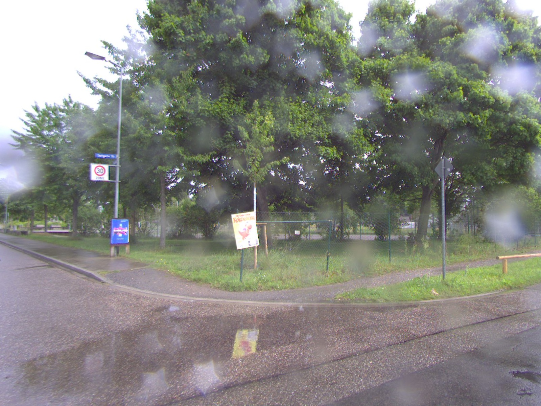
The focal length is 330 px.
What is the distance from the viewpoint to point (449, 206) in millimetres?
29043

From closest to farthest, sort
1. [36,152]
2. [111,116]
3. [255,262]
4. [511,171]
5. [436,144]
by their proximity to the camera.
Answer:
[255,262] < [111,116] < [511,171] < [436,144] < [36,152]

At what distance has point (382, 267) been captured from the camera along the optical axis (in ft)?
32.9

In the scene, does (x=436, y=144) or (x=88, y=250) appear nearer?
(x=88, y=250)

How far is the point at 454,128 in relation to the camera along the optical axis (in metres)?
13.6

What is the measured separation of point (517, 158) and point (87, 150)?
21860 mm

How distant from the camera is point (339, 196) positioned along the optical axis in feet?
92.0

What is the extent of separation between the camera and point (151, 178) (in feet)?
59.3

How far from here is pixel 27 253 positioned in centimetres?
1457

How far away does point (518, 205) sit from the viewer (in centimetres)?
2404

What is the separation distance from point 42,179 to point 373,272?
25.1 meters

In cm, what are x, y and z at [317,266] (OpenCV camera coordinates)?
(137, 178, 965)

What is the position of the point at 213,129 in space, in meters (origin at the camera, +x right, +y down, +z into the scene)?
(-2.53, -3.15, 14.85)

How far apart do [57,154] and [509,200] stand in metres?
33.3

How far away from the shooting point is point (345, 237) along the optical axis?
1095 inches

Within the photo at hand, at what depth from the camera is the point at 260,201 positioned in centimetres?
1881

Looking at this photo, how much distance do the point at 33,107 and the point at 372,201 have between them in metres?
26.4

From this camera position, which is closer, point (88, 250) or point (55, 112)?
point (88, 250)

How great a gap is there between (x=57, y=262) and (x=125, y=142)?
5.05 m

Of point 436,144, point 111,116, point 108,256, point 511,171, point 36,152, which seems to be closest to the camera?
point 108,256

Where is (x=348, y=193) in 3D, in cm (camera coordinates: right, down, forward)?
(577, -65, 2441)

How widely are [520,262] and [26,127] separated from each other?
29.1 m
